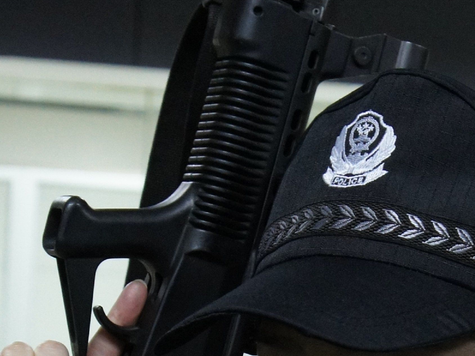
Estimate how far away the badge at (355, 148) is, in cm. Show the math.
Edge pixels: (359, 112), (359, 186)
Actual size ≈ 3.7 cm
Size in the image = 186 - 112 = 74 px
Focal length ≈ 1870 px
Distance = focal length × actual size / size in the image = 1870 × 3.7 / 74 = 93.5 cm
